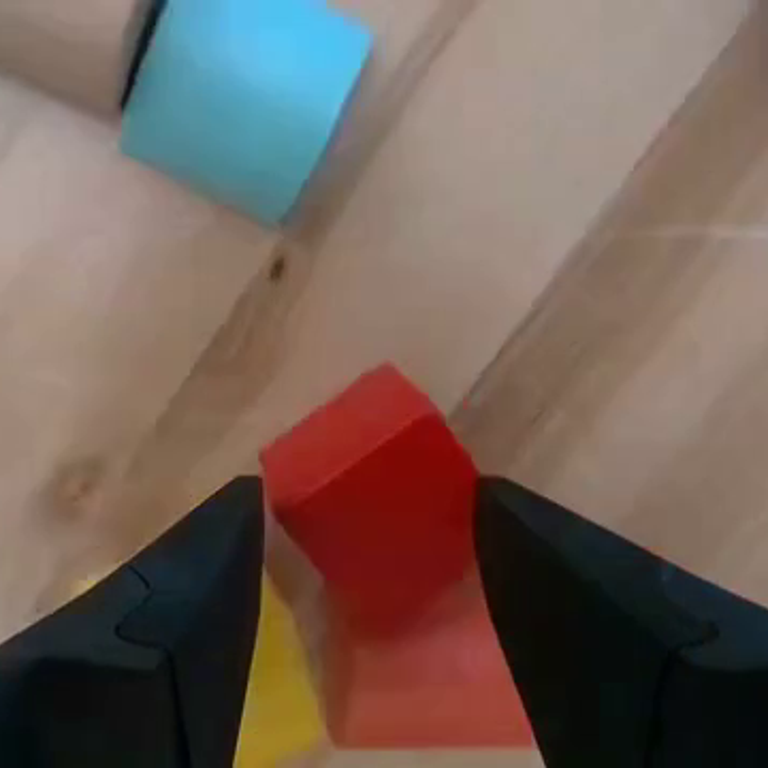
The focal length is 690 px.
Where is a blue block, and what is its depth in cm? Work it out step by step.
Location: (252, 65)
Opposite edges: (152, 42), (332, 131)
Span in pixels = √((332 − 152)² + (131 − 42)²) = 201 px
True span ≈ 2.9 cm
Depth = focal length × true span ÷ span in pixels = 690 × 2.9 ÷ 201 = 10.0 cm
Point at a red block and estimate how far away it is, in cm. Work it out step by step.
Location: (370, 472)
Opposite edges: (316, 413), (446, 588)
Span in pixels = √((446 − 316)² + (588 − 413)²) = 218 px
True span ≈ 3.8 cm
Depth = focal length × true span ÷ span in pixels = 690 × 3.8 ÷ 218 = 12.0 cm
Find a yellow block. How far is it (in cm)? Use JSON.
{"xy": [280, 724], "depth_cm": 14.6}
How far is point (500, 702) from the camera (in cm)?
12.4
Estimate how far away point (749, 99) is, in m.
0.129
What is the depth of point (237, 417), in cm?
13.1
